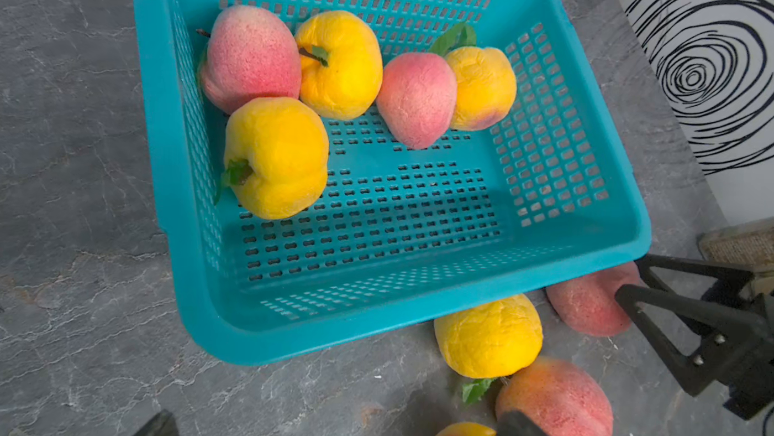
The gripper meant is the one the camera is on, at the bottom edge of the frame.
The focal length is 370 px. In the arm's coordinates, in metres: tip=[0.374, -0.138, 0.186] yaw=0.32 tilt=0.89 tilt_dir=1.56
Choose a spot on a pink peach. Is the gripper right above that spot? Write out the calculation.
Pink peach: at (419, 87)
Going straight down, the gripper lands at: (239, 388)
Gap right in the picture ≈ 0.113 m
Gap up in the picture ≈ 0.207 m
Picture right, in the arm's axes = (cos(yaw), sin(yaw)) = (cos(0.32), sin(0.32)) = (0.949, 0.315)
Picture up, in the arm's axes = (-sin(yaw), cos(yaw)) = (-0.315, 0.949)
Move = gap right × picture right + gap up × picture up = 0.113 × (0.949, 0.315) + 0.207 × (-0.315, 0.949) = (0.042, 0.232) m
Goal = tip + move = (0.374, -0.138) + (0.042, 0.232) = (0.416, 0.094) m
Distance to move = √(0.042² + 0.232²) = 0.236 m
Lined up (within 0.02 m)? 0.236 ≥ 0.02, so no
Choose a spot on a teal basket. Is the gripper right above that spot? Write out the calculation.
Teal basket: at (437, 231)
Going straight down, the gripper lands at: (239, 388)
Gap right in the picture ≈ 0.170 m
Gap up in the picture ≈ 0.122 m
Picture right, in the arm's axes = (cos(yaw), sin(yaw)) = (cos(0.32), sin(0.32)) = (0.949, 0.315)
Picture up, in the arm's axes = (-sin(yaw), cos(yaw)) = (-0.315, 0.949)
Move = gap right × picture right + gap up × picture up = 0.170 × (0.949, 0.315) + 0.122 × (-0.315, 0.949) = (0.123, 0.169) m
Goal = tip + move = (0.374, -0.138) + (0.123, 0.169) = (0.497, 0.031) m
Distance to move = √(0.123² + 0.169²) = 0.209 m
Lined up (within 0.02 m)? 0.209 ≥ 0.02, so no
